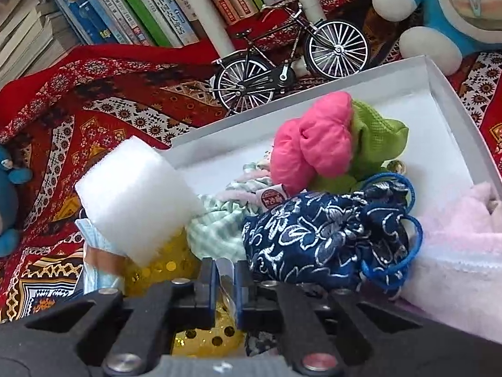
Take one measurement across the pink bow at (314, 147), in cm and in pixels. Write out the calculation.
Real size ≈ 3.4 cm
Edge pixels: (302, 116), (327, 177)
Size in the image = √((327 - 302)² + (177 - 116)²) = 66 px
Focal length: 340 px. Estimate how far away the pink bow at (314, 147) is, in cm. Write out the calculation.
Depth = focal length · real size / size in the image = 340 · 3.4 / 66 = 17.5 cm
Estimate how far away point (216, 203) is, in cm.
20.3
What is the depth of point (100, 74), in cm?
38.1
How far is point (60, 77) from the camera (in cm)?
36.2
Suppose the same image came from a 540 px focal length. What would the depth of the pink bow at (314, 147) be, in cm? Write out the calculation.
Depth = focal length · real size / size in the image = 540 · 3.4 / 66 = 27.8 cm
